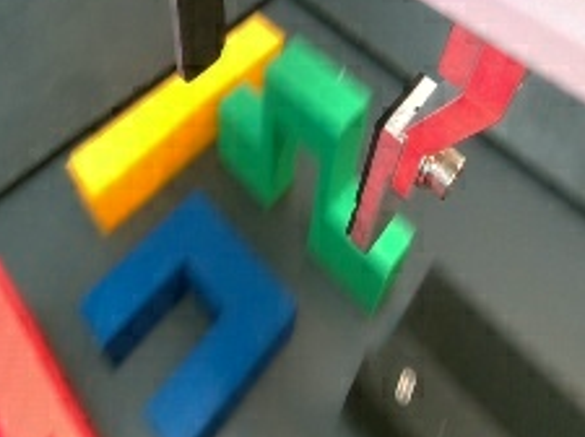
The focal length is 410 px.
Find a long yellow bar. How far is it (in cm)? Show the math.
Location: (118, 170)
Endpoints: (84, 198), (277, 27)
Size in pixels = √((277 − 84)² + (198 − 27)²) = 258 px
Actual size ≈ 20.4 cm
Depth = focal length × actual size / size in pixels = 410 × 20.4 / 258 = 32.4 cm
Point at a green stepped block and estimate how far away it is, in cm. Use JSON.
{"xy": [310, 102], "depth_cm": 23.9}
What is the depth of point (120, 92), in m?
0.374
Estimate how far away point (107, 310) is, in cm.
25.4
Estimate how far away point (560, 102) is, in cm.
32.9
